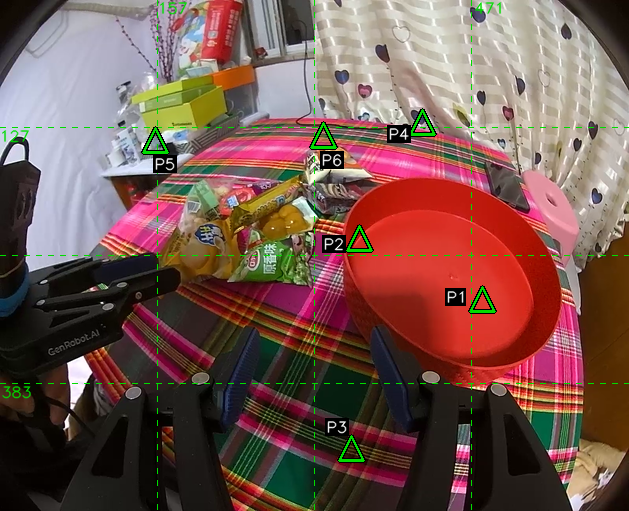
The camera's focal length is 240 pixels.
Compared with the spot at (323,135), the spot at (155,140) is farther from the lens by 9.7cm.
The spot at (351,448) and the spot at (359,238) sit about 19.5cm from each other.
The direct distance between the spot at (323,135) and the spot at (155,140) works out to 57.8cm.
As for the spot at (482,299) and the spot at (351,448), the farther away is the spot at (482,299).
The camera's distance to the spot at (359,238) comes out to 24.8cm.
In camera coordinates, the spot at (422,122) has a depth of 56.1cm.
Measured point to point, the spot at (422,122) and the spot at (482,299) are 60.6cm apart.
